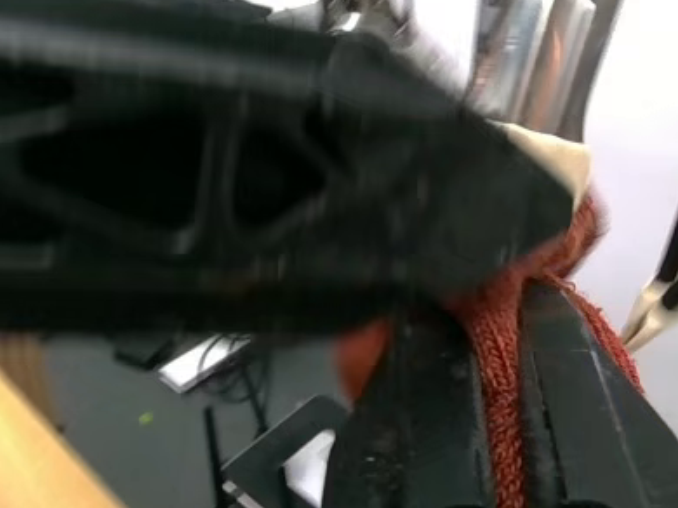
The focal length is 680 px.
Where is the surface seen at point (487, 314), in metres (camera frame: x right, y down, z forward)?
(0.016, 0.006, 0.072)

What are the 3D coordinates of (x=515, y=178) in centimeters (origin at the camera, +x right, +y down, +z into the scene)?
(1.9, -0.8, 7.2)

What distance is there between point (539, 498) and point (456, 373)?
0.014 m

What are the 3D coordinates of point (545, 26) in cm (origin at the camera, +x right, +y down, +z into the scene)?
(2.5, -2.8, 8.0)

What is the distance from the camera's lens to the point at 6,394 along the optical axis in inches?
13.65

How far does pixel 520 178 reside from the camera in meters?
0.072

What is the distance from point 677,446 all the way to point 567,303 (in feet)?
0.063

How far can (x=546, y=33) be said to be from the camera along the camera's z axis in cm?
8.0

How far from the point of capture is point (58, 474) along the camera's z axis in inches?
12.24

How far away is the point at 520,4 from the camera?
0.261 feet

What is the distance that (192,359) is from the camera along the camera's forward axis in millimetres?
1271

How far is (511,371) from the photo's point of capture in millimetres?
68

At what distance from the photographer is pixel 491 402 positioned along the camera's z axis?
66mm

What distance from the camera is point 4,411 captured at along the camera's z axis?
0.339 meters
